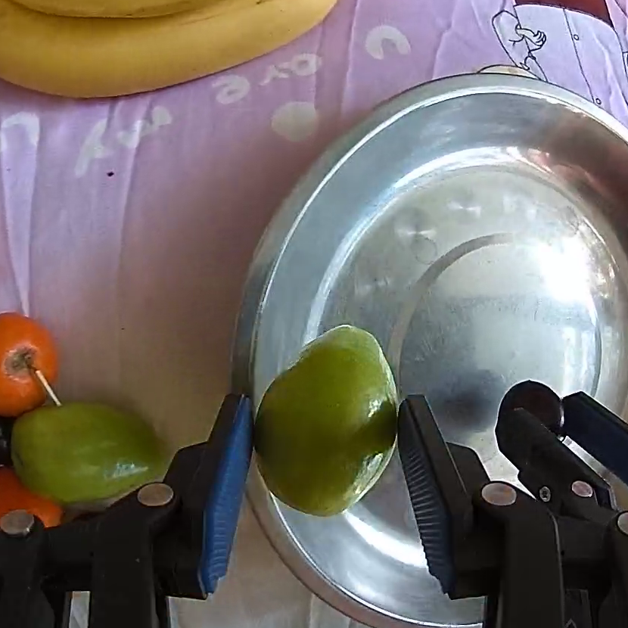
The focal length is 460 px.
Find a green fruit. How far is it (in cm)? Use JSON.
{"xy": [324, 419], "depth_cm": 11.6}
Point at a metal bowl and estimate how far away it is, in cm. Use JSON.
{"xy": [489, 225], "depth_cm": 19.1}
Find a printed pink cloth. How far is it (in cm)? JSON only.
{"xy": [115, 222], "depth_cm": 16.4}
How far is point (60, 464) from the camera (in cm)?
12.8
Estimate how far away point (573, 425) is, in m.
0.161
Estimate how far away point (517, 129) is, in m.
0.176
